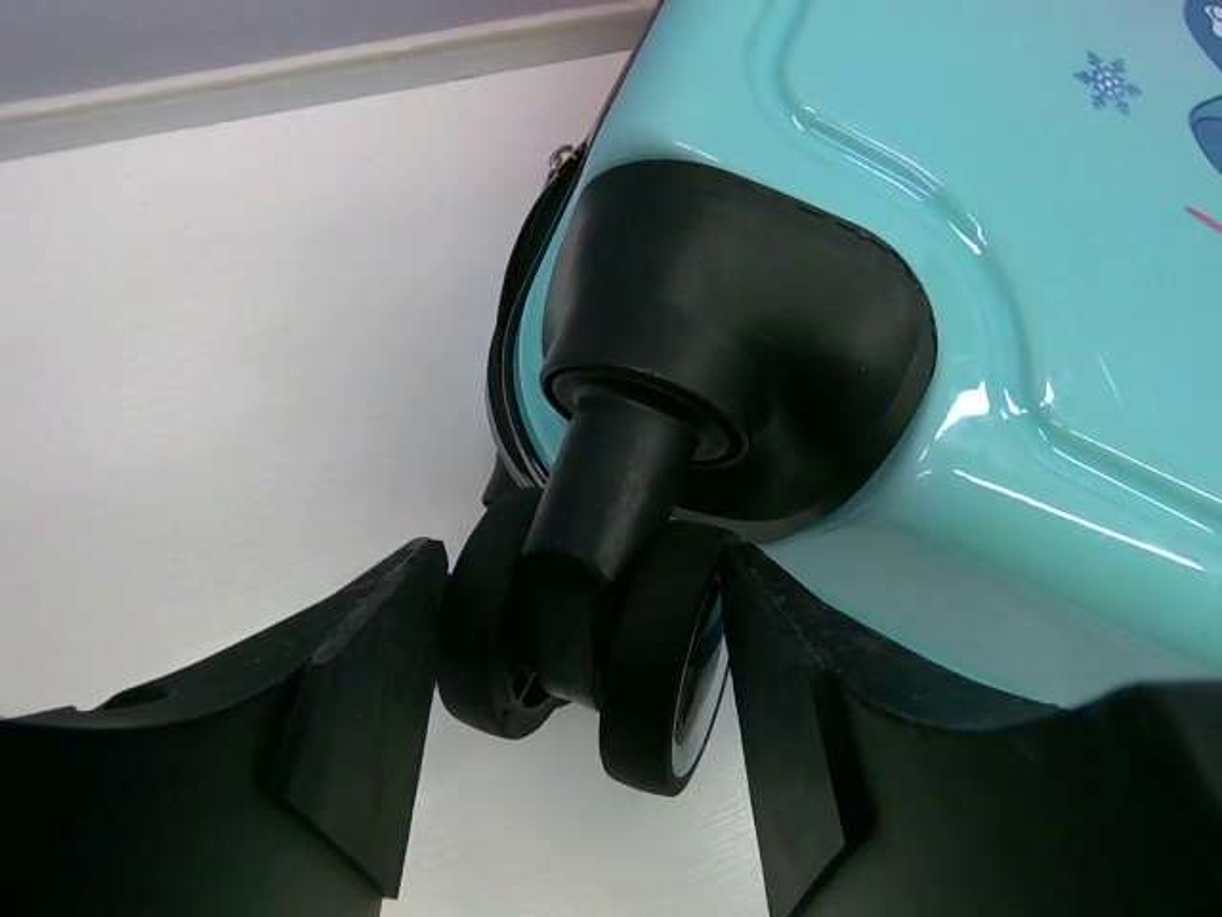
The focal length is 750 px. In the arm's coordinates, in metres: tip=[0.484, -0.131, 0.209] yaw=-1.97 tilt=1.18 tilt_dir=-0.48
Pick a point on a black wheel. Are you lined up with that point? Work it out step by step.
Black wheel: at (669, 663)
Where the gripper would land, going straight down: (587, 550)
Error right in the image: about 0.012 m
Error up in the image: about -0.022 m
Image right, in the arm's axes = (cos(yaw), sin(yaw)) = (cos(-1.97), sin(-1.97)) = (-0.389, -0.921)
Image up, in the arm's axes = (-sin(yaw), cos(yaw)) = (0.921, -0.389)
Move = error right * image right + error up * image up = 0.012 * (-0.389, -0.921) + (-0.022) * (0.921, -0.389) = (-0.025, -0.002) m
Goal = tip + move = (0.484, -0.131) + (-0.025, -0.002) = (0.459, -0.133) m
Distance to move = sqrt((-0.025)^2 + (-0.002)^2) = 0.025 m
Lined up (within 0.02 m)? 0.025 >= 0.02, so no
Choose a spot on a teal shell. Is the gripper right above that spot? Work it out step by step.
Teal shell: at (1033, 543)
Where the gripper would land, going straight down: (587, 550)
Error right in the image: about 0.077 m
Error up in the image: about -0.001 m
Image right, in the arm's axes = (cos(yaw), sin(yaw)) = (cos(-1.97), sin(-1.97)) = (-0.389, -0.921)
Image up, in the arm's axes = (-sin(yaw), cos(yaw)) = (0.921, -0.389)
Move = error right * image right + error up * image up = 0.077 * (-0.389, -0.921) + (-0.001) * (0.921, -0.389) = (-0.031, -0.071) m
Goal = tip + move = (0.484, -0.131) + (-0.031, -0.071) = (0.453, -0.202) m
Distance to move = sqrt((-0.031)^2 + (-0.071)^2) = 0.077 m
Lined up (within 0.02 m)? 0.077 >= 0.02, so no
